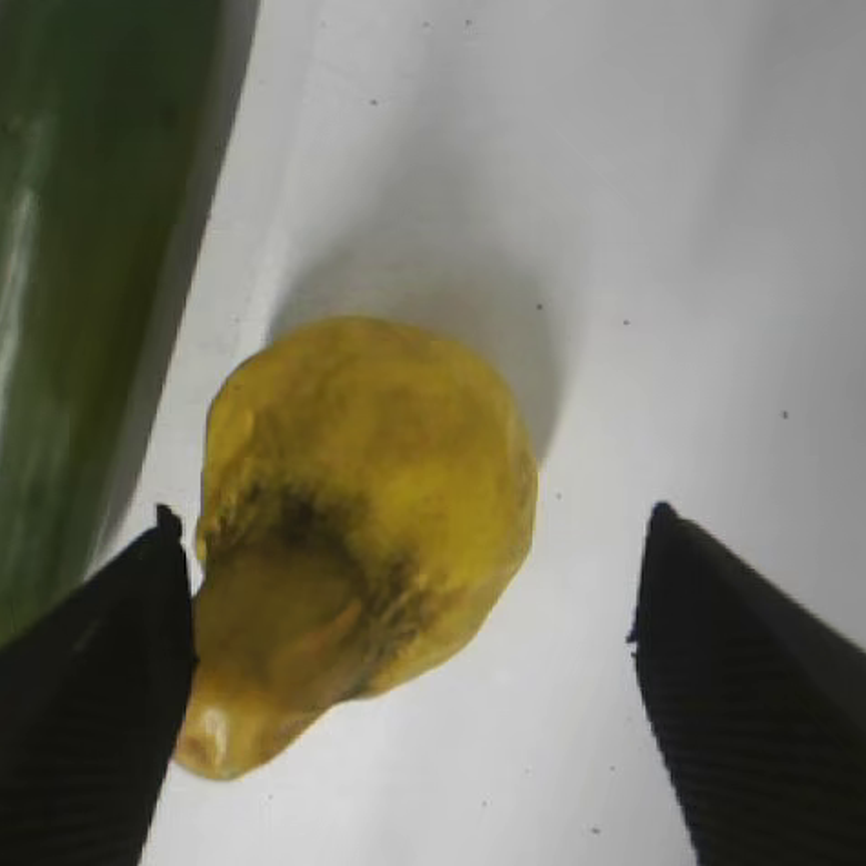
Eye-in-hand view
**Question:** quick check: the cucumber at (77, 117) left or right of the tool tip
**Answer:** left

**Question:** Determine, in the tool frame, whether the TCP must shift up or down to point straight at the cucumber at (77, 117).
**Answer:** up

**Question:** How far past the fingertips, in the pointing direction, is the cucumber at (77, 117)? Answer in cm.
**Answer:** approximately 7.3 cm

